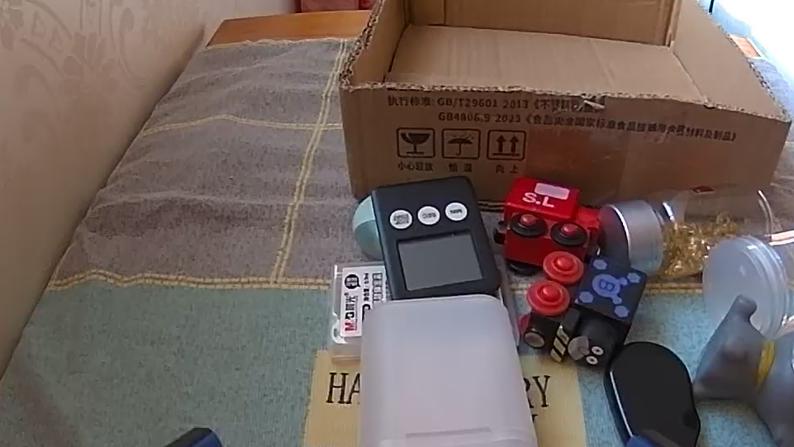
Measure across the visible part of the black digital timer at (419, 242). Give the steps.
True size ≈ 5.1 cm
Opposite edges: (381, 250), (485, 231)
Apparent size = √((485 − 381)² + (250 − 231)²) = 106 px
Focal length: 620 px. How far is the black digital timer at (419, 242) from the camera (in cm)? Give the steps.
Distance = focal length × true size / apparent size = 620 × 5.1 / 106 = 29.8 cm
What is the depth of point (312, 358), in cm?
28.4
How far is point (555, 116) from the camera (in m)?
0.305
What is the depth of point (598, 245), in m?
0.301
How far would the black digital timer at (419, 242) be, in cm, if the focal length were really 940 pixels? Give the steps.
Distance = focal length × true size / apparent size = 940 × 5.1 / 106 = 45.2 cm
